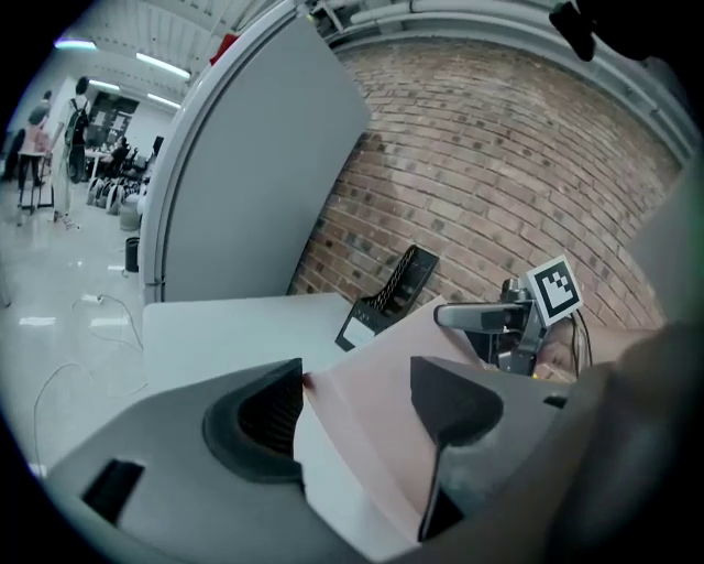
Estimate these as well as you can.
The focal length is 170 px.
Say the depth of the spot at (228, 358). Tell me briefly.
The camera is 8.3 in from the spot at (228, 358).
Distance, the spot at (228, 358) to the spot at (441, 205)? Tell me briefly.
26.9 in or so.
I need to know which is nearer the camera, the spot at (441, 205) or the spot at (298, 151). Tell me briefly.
The spot at (298, 151) sits closer.
